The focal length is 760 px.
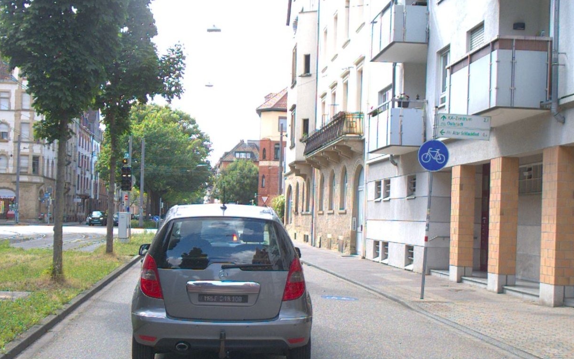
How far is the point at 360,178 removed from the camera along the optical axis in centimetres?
3189

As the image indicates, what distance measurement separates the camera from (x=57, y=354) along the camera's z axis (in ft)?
25.9

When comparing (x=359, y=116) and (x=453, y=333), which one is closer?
(x=453, y=333)

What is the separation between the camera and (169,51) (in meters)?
23.2

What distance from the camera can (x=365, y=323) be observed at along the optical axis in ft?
37.4

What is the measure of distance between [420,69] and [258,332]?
63.7ft

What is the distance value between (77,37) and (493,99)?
25.8 ft

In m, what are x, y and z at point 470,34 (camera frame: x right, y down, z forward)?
(4.52, -3.40, 19.42)

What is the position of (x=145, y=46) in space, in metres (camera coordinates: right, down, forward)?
(-4.27, -3.82, 22.83)

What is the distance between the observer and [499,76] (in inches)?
572

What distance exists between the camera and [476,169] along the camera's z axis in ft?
72.9

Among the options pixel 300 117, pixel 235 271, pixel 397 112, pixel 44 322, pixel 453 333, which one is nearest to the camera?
pixel 235 271

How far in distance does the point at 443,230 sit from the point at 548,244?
7402 mm

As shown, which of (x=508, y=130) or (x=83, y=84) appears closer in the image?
(x=83, y=84)

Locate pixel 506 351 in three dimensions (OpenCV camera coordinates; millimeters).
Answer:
(2747, 2052, 9720)

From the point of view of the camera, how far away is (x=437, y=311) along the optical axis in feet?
44.5

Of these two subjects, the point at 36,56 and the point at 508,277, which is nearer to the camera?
the point at 36,56

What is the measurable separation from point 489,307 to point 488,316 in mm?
1177

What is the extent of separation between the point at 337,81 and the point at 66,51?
80.0 feet

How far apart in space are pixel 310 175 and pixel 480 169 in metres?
22.3

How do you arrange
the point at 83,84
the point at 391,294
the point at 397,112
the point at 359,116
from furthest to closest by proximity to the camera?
1. the point at 359,116
2. the point at 397,112
3. the point at 391,294
4. the point at 83,84

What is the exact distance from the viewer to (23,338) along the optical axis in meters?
8.33

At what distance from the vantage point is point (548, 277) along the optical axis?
47.9ft
